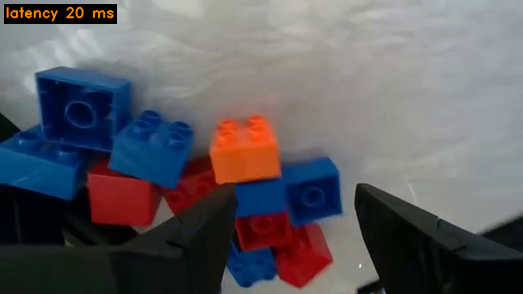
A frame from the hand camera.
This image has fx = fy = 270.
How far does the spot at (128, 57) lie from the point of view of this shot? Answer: About 5.2 inches
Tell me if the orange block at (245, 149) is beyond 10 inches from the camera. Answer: No
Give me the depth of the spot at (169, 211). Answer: About 6.5 inches
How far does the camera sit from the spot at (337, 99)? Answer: About 6.0 inches
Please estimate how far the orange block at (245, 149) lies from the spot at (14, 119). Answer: About 4.9 inches
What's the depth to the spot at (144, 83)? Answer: About 5.4 inches
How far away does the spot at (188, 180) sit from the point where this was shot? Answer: About 5.5 inches
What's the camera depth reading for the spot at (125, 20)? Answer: About 4.9 inches
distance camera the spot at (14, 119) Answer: About 5.4 inches
